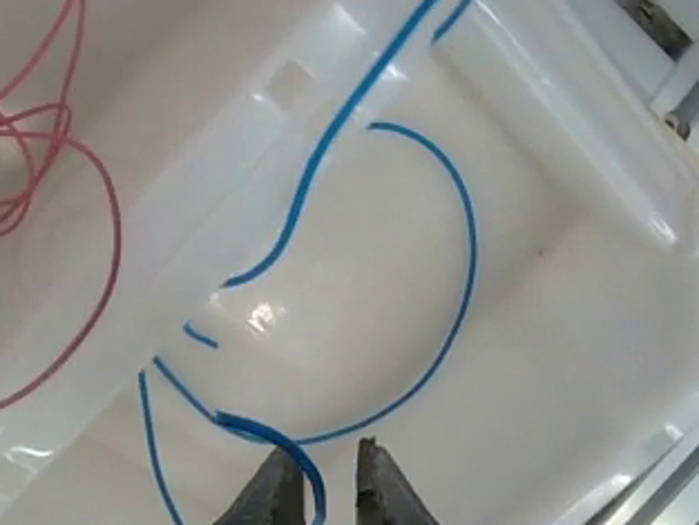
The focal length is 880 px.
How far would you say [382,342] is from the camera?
10.32 inches

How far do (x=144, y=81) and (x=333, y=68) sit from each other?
6.9cm

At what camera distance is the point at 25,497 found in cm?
16.5

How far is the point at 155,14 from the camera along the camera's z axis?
0.681ft

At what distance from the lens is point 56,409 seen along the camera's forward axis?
0.516 ft

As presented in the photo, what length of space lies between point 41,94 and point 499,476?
0.146 m

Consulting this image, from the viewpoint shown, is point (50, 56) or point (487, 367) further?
point (487, 367)

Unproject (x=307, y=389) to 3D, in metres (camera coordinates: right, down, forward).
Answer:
(-0.013, 0.039, 0.261)

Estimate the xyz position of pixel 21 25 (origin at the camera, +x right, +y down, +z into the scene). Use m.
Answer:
(-0.074, -0.053, 0.202)

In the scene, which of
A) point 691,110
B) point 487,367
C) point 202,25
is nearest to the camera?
point 202,25

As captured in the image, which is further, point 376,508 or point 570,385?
point 570,385

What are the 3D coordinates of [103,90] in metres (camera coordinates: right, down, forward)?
(-0.058, -0.040, 0.210)

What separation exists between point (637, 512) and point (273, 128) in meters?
0.244

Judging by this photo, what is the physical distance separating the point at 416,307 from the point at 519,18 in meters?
0.095

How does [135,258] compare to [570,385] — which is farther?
[570,385]

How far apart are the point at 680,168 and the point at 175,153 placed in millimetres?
134

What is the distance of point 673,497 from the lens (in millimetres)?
324

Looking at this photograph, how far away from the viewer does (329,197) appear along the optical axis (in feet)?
0.787

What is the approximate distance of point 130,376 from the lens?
160mm

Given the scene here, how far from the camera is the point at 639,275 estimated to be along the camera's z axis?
229 millimetres

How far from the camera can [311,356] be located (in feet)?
0.845

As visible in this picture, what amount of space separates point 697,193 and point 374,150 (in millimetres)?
84

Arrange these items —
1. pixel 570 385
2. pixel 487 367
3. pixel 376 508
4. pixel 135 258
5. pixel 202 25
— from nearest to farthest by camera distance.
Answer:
pixel 376 508 → pixel 135 258 → pixel 202 25 → pixel 570 385 → pixel 487 367
